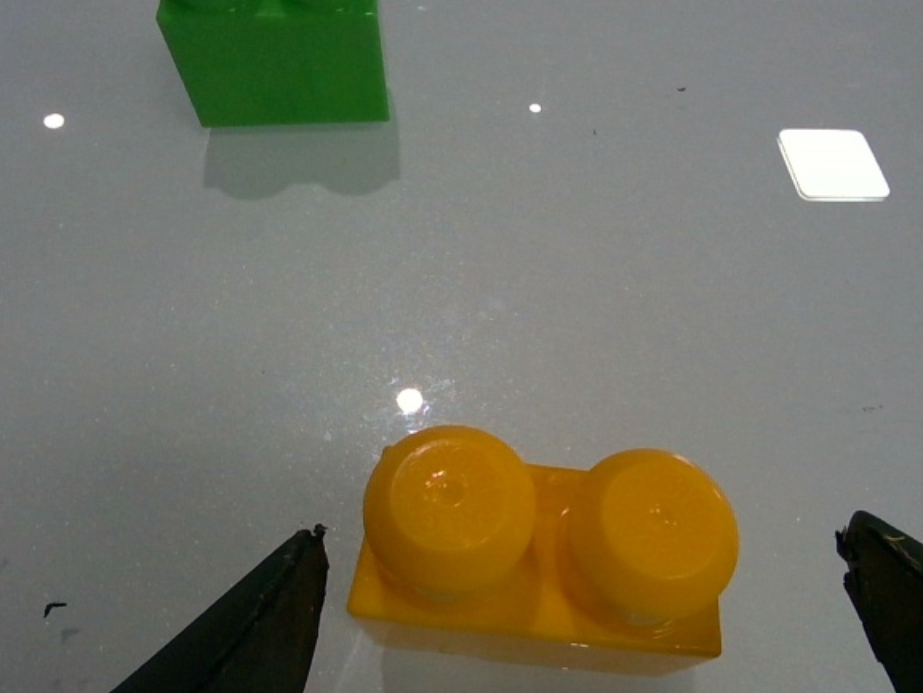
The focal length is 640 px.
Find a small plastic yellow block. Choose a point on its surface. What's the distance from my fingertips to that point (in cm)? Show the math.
Where the fingertips would meet: at (566, 520), depth ≈ 10.2 cm
Small plastic yellow block: at (498, 556), depth ≈ 9.3 cm
Ahead = object depth - fingertip depth = 9.3 - 10.2 = -0.9 cm
Right of the fingertips ≈ -1.1 cm
Down from the fingertips ≈ 0.3 cm
Total distance = sqrt(ahead^2 + right^2 + down^2) = sqrt((-0.9)^2 + (-1.1)^2 + 0.3^2) = 1.5 cm
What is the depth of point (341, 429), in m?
0.17
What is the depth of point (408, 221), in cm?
20.3
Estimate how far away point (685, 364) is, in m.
0.18
